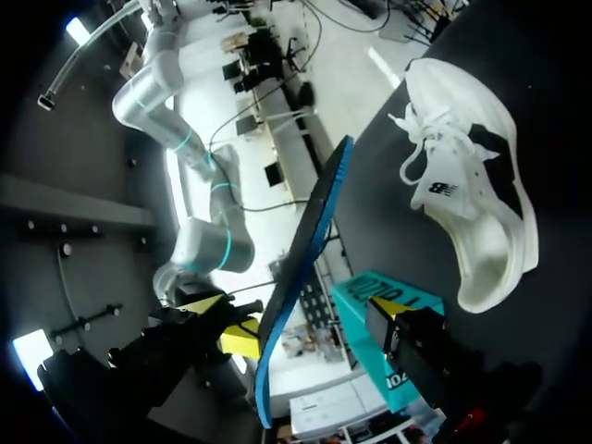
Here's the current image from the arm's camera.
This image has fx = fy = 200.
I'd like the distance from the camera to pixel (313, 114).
about 2.66 metres

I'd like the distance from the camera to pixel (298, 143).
about 3.22 metres

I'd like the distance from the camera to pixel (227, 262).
about 0.39 metres

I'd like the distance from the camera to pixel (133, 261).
about 2.09 metres

